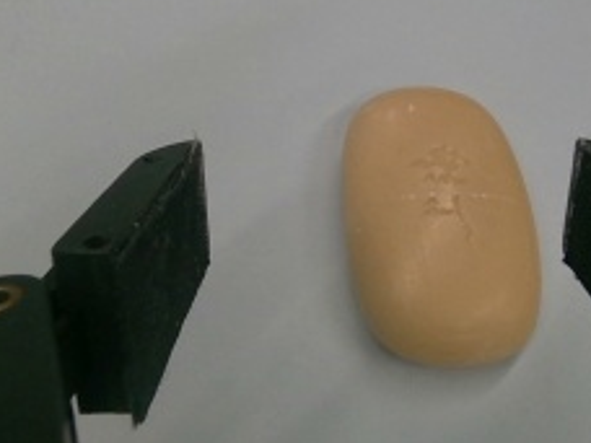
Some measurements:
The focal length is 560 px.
Does the soap bar at (436, 208) surpass 20 mm in width?
Answer:
yes
Estimate the physical length of the soap bar at (436, 208) from the picture. Give it in mm.
Answer:
around 87 mm
